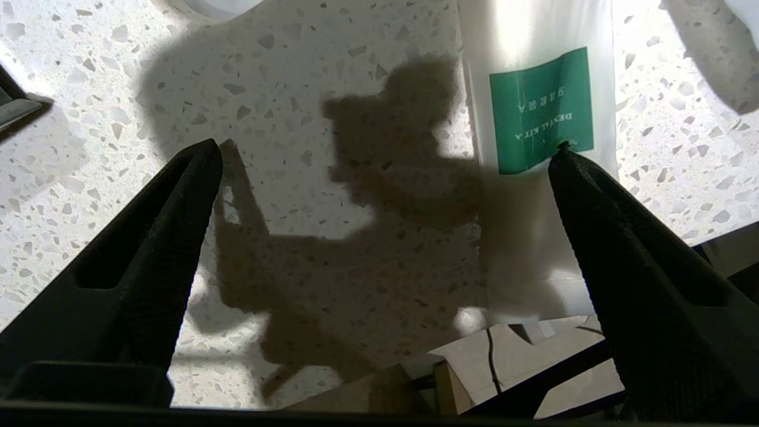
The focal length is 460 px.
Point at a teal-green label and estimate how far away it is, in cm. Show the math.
Position in the image: (540, 110)
Edge pixels: (493, 116), (591, 106)
Apparent size = √((591 − 493)² + (116 − 106)²) = 99 px
Real size ≈ 2.7 cm
Distance = focal length × real size / apparent size = 460 × 2.7 / 99 = 12.5 cm
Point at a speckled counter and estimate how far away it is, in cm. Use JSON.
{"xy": [294, 101], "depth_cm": 13.0}
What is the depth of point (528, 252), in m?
0.14
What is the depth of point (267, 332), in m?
0.16
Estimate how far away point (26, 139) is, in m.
0.14
